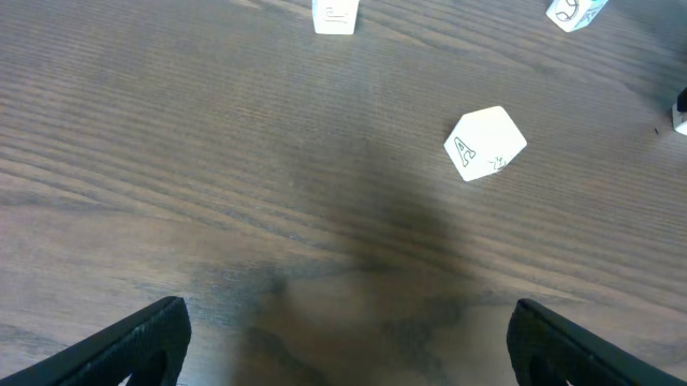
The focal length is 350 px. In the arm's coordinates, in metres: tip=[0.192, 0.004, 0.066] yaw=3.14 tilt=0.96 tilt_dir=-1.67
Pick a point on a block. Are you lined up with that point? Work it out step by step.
Block: pixel (485, 143)
Going straight down, the gripper lands at: (320, 344)
Offset right in the image ≈ 0.086 m
Offset up in the image ≈ 0.103 m
Image right, in the arm's axes = (cos(yaw), sin(yaw)) = (cos(3.14), sin(3.14)) = (-1.000, 0.002)
Image up, in the arm's axes = (-sin(yaw), cos(yaw)) = (-0.002, -1.000)
Move = offset right × image right + offset up × image up = 0.086 × (-1.000, 0.002) + 0.103 × (-0.002, -1.000) = (-0.086, -0.103) m
Target = tip + move = (0.192, 0.004) + (-0.086, -0.103) = (0.106, -0.099) m
Distance to move = √((-0.086)² + (-0.103)²) = 0.134 m
Lined up (within 0.02 m)? 0.134 ≥ 0.02, so no
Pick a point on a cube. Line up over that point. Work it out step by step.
Cube: pixel (337, 17)
Going straight down, the gripper lands at: (320, 344)
Offset right in the image ≈ 0.002 m
Offset up in the image ≈ 0.217 m
Image right, in the arm's axes = (cos(yaw), sin(yaw)) = (cos(3.14), sin(3.14)) = (-1.000, 0.002)
Image up, in the arm's axes = (-sin(yaw), cos(yaw)) = (-0.002, -1.000)
Move = offset right × image right + offset up × image up = 0.002 × (-1.000, 0.002) + 0.217 × (-0.002, -1.000) = (-0.002, -0.217) m
Target = tip + move = (0.192, 0.004) + (-0.002, -0.217) = (0.190, -0.213) m
Distance to move = √((-0.002)² + (-0.217)²) = 0.217 m
Already lined up (within 0.02 m)? 0.217 ≥ 0.02, so no
